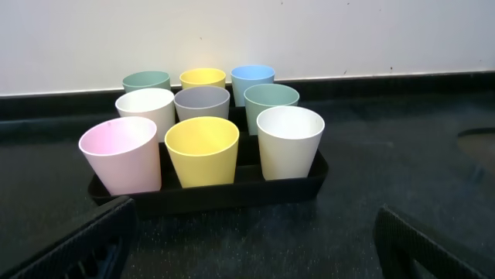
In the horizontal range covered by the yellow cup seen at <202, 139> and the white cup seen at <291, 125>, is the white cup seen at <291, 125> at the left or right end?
right

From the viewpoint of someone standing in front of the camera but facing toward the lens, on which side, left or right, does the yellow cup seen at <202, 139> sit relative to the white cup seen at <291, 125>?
right

